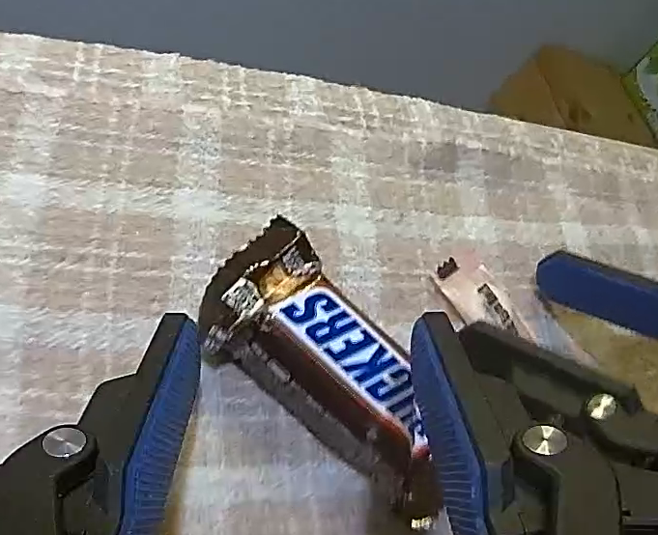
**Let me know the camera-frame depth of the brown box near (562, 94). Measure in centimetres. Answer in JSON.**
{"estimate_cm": 73.4}

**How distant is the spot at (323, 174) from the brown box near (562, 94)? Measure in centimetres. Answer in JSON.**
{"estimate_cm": 66.5}

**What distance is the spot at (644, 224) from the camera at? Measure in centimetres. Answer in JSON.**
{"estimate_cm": 24.5}

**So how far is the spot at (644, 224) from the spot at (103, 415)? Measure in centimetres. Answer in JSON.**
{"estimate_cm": 24.1}

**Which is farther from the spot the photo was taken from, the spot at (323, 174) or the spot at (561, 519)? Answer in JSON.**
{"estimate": "spot at (323, 174)"}

